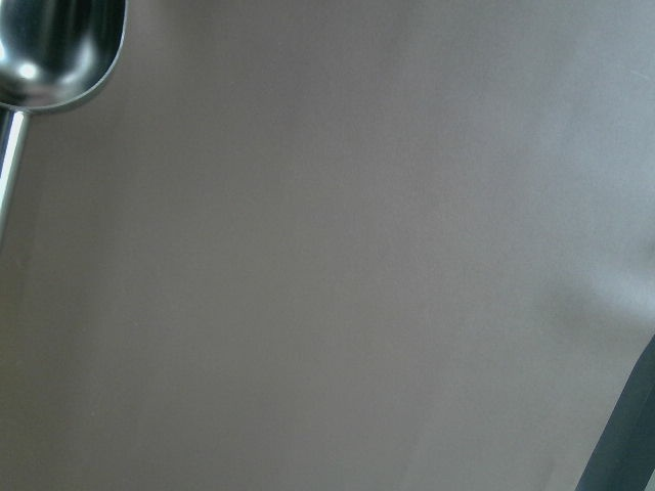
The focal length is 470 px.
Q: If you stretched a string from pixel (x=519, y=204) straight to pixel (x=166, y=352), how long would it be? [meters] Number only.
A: 0.292
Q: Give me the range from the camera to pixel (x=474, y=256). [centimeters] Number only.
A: 37.6
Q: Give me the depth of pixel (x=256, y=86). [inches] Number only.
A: 12.5
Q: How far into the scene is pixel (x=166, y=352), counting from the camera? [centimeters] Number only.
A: 34.8
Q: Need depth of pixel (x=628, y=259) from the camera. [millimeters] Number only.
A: 403
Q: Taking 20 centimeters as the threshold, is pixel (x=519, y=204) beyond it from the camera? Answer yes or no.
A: yes
